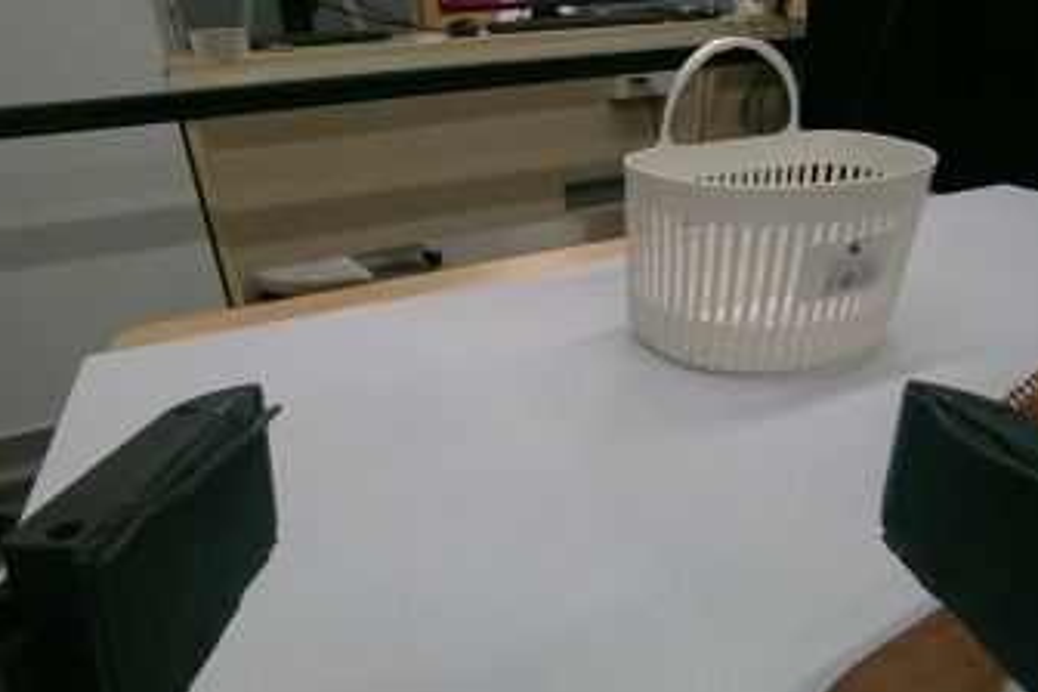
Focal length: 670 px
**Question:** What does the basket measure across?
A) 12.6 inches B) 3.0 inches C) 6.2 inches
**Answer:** C) 6.2 inches

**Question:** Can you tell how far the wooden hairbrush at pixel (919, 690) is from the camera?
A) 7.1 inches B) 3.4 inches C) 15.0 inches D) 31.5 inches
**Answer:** A) 7.1 inches

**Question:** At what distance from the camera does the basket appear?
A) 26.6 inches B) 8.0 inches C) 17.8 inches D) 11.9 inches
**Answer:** D) 11.9 inches

